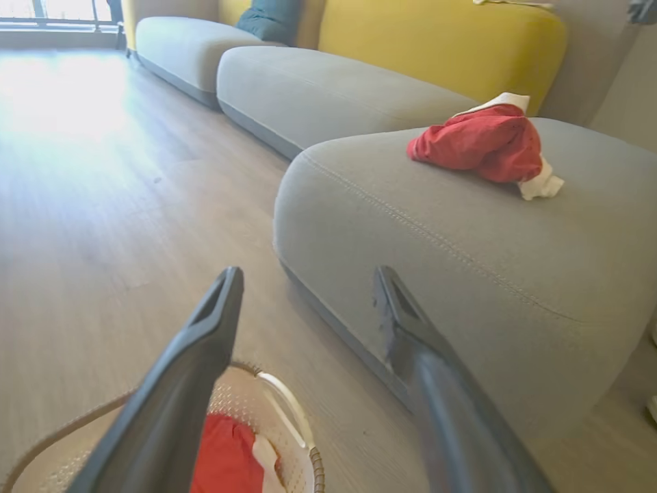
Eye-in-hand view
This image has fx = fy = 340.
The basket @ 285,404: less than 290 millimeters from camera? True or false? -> false
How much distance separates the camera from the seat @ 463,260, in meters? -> Estimated at 0.408 meters.
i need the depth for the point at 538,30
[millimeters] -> The point at 538,30 sits about 1136 millimeters away.
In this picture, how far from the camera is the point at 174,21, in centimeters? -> 190.9 centimeters.
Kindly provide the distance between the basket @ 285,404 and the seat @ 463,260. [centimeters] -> That's roughly 27.7 centimeters.
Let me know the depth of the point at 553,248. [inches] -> 15.9 inches from the camera.
